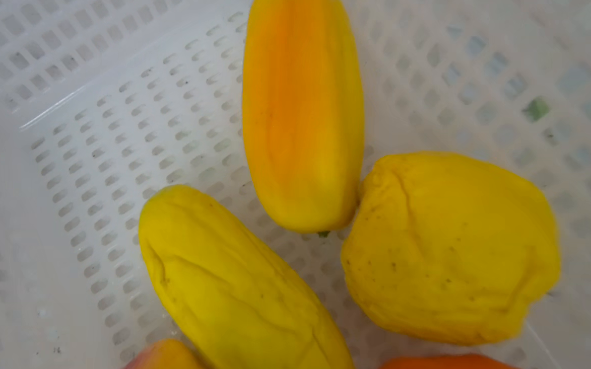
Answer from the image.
<question>Please report how much more distance separates the camera from the surface at (132,193) than from the surface at (443,202).</question>
<answer>67 millimeters</answer>
<question>What is the depth value of the surface at (33,331)?</question>
<answer>135 millimeters</answer>
<question>Give the depth of the surface at (257,368) relative to the camera.</question>
<answer>115 millimeters</answer>
<question>Checking: how far is the surface at (214,267) from my camera right now?</question>
<answer>130 millimeters</answer>
<question>Let me know the depth of the surface at (425,300).</question>
<answer>114 millimeters</answer>
<question>How far would I have to move to get from the surface at (461,69) to the surface at (33,331) in a straight line?</question>
<answer>214 millimeters</answer>
